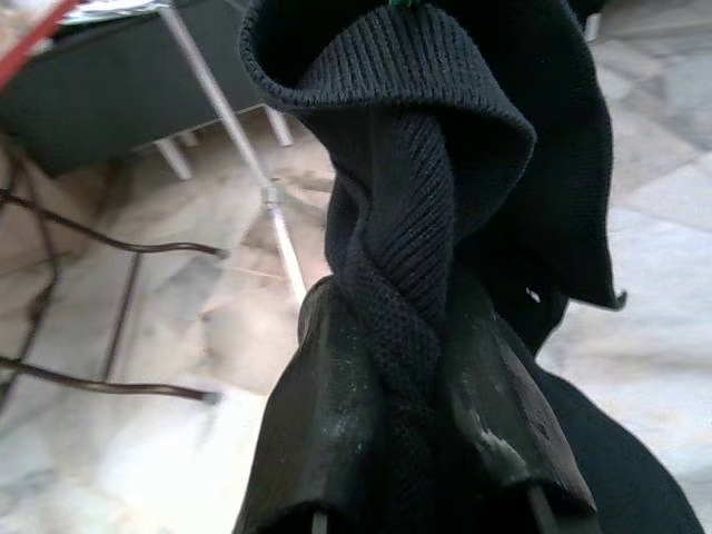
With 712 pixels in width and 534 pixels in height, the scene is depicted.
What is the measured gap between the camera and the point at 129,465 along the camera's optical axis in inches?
35.40

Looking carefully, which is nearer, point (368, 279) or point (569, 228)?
point (368, 279)

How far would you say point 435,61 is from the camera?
60 mm

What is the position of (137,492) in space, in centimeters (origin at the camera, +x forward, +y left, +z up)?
(86.3, 43.2, -44.0)

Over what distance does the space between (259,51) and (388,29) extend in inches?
0.75

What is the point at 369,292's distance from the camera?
0.208 feet

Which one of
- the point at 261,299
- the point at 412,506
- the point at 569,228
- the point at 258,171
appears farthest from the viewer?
the point at 261,299

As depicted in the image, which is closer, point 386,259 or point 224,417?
point 386,259

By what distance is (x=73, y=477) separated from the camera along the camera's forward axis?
91.1cm

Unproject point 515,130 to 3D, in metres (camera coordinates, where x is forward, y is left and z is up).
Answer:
(0.067, -0.023, 0.020)

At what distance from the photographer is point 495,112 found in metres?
0.062

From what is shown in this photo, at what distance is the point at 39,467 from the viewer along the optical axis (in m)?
0.945

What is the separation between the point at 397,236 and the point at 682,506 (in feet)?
0.385

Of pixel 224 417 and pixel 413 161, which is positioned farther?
pixel 224 417

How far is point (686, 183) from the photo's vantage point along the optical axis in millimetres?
984

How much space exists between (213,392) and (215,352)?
0.099 metres

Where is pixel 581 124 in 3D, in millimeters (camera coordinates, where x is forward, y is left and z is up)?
(91, -45, 29)

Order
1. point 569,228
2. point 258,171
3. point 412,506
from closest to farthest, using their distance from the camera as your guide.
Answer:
point 412,506
point 569,228
point 258,171

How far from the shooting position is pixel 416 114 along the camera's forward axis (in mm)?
61

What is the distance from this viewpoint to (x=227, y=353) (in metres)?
1.009

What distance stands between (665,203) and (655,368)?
1.265 feet

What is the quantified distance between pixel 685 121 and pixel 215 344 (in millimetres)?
1269

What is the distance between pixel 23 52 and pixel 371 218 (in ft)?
2.505
